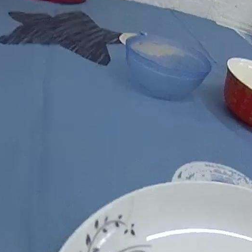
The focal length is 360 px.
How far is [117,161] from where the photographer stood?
289mm

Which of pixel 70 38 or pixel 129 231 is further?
pixel 70 38

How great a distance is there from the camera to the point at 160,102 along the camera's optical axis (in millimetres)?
392

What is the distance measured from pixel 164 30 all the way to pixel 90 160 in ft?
1.357

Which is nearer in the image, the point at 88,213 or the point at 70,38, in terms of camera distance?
the point at 88,213

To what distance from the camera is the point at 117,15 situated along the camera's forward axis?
2.125ft

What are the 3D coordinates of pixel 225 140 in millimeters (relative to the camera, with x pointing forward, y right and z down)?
(361, 103, 12)

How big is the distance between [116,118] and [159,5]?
0.535 m

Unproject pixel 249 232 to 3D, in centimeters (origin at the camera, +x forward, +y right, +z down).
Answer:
(18.7, 7.1, 5.7)

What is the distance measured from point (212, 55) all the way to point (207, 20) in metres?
0.264

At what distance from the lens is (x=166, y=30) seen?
2.084ft

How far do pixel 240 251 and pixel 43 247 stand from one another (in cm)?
11.7

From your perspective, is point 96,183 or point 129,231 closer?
point 129,231

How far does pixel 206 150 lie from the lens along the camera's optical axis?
1.100ft

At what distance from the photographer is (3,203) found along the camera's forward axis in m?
0.225

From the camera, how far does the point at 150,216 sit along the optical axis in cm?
18.0

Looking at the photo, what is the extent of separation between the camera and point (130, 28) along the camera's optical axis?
0.589 metres
